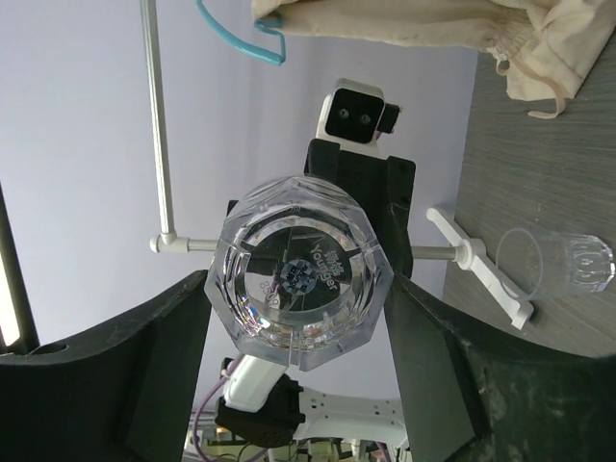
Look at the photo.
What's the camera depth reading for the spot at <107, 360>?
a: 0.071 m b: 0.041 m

a

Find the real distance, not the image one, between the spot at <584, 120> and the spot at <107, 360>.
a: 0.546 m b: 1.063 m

a

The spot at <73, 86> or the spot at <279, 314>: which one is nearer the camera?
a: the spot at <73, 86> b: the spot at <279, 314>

b

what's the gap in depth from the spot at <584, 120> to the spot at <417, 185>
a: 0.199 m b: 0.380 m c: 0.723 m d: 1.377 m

b

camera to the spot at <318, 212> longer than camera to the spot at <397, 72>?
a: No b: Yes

a

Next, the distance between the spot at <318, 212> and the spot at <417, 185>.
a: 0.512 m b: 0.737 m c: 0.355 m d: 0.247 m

b

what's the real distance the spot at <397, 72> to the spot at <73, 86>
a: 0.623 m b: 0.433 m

a

